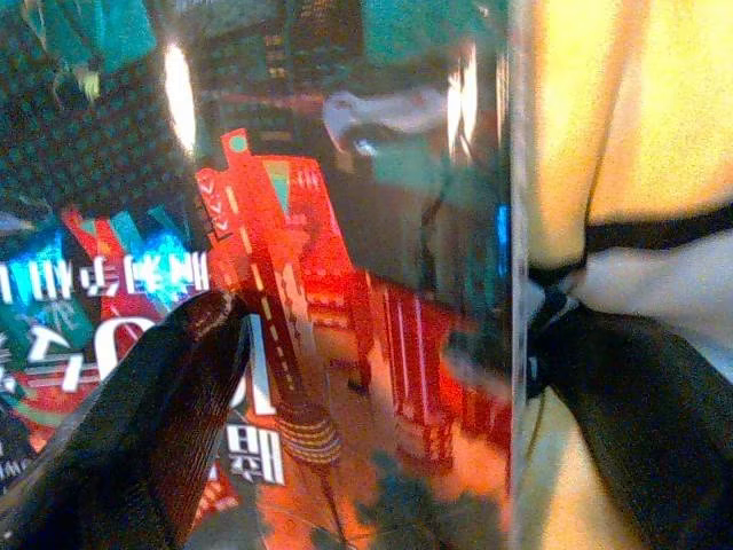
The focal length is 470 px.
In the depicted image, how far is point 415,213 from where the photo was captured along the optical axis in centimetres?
7.9

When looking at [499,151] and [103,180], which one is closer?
[499,151]

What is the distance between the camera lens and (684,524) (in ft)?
0.208

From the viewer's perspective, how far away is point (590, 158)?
0.252 feet

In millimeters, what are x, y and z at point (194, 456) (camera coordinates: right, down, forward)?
(-28, 31, 74)

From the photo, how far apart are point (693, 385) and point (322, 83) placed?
7.3cm

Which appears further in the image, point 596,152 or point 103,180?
point 103,180

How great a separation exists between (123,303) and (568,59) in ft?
0.336

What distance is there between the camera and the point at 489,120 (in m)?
0.073

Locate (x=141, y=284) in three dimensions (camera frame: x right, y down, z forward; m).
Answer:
(-0.051, 0.004, 0.103)

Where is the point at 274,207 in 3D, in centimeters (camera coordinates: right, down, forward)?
(-1.8, -1.2, 8.9)

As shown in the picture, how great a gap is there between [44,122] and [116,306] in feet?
0.138

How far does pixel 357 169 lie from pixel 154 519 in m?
0.062

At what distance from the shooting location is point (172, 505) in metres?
0.067

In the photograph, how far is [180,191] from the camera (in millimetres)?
95

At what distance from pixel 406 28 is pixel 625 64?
36 millimetres

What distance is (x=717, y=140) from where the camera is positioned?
0.238ft

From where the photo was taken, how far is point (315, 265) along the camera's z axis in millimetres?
89

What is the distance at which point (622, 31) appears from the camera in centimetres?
7.2

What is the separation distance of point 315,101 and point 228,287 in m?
0.043
